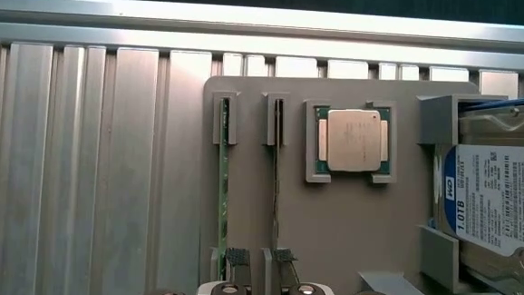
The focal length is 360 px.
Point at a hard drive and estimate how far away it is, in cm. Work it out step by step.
Position in the image: (485, 173)
Edge pixels: (485, 103), (485, 282)
Size in pixels = 282 − 103 = 179 px
Actual size ≈ 10.4 cm
Depth = focal length × actual size ÷ size in pixels = 360 × 10.4 ÷ 179 = 20.9 cm
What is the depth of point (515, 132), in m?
0.18
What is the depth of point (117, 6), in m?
0.27
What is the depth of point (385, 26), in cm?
27.6
